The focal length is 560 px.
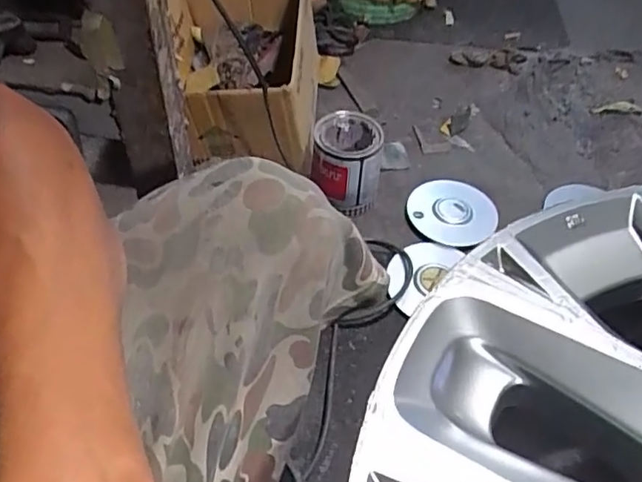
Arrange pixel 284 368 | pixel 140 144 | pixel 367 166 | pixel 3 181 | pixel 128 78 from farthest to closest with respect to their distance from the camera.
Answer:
pixel 367 166 > pixel 140 144 > pixel 128 78 > pixel 284 368 > pixel 3 181

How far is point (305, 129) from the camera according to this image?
0.883 meters

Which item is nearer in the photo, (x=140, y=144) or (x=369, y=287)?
(x=369, y=287)

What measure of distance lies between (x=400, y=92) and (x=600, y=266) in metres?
0.717

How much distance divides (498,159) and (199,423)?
2.607ft

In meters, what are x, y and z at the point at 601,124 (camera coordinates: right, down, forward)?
(0.509, -0.210, 1.008)

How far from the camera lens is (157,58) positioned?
507mm

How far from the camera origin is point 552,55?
3.775ft

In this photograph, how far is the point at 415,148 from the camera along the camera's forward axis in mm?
979

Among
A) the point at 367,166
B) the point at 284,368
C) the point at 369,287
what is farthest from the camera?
the point at 367,166

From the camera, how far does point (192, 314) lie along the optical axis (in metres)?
0.301

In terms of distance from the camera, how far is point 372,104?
1.038 metres

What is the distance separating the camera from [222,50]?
1.021m

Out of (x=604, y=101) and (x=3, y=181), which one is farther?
(x=604, y=101)

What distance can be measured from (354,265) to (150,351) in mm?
147

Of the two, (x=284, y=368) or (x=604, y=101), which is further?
(x=604, y=101)

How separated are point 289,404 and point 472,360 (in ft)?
0.373

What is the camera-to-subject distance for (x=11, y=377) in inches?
8.77

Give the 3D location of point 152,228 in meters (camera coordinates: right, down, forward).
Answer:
(-0.094, -0.007, 0.314)

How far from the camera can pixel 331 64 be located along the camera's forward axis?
1122mm

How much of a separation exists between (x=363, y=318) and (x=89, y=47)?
0.462m

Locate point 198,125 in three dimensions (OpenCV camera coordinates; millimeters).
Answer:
(-179, -169, 826)

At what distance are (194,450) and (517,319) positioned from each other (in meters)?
0.205
